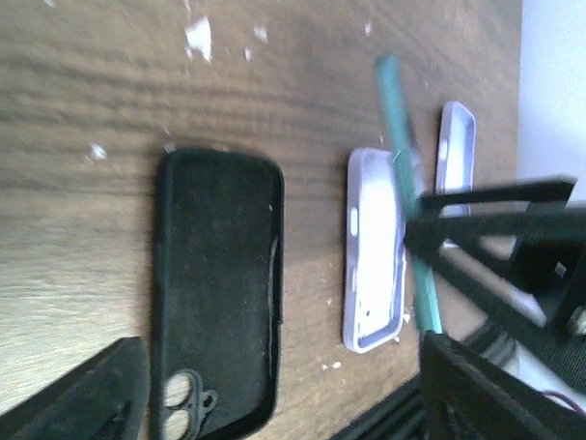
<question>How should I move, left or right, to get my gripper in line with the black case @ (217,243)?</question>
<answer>Left.</answer>
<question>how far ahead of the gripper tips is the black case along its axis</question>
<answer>98 millimeters.</answer>
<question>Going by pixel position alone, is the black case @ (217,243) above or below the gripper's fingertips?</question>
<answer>Above.</answer>
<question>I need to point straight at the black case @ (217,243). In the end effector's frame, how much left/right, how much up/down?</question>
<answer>33 millimeters to the left, 20 millimeters down.</answer>
